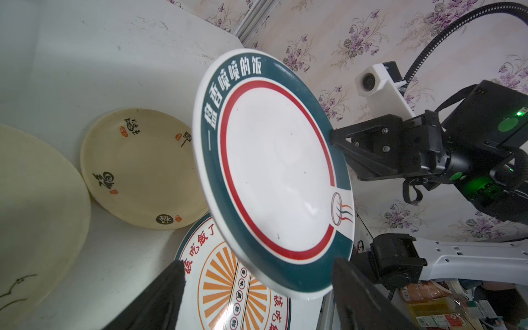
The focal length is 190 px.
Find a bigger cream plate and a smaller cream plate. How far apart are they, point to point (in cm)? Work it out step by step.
Bigger cream plate: pixel (44, 197), depth: about 15.1 cm
Smaller cream plate: pixel (138, 167), depth: about 21.7 cm
Offset in the image plane: about 3.9 cm
Depth offset = 21.7 - 15.1 = 6.6 cm
Total distance = sqrt(offset in the image plane^2 + depth offset^2) = sqrt(3.9^2 + 6.6^2) = 7.7 cm
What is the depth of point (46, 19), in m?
0.223
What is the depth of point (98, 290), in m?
0.152
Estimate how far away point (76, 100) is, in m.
0.205
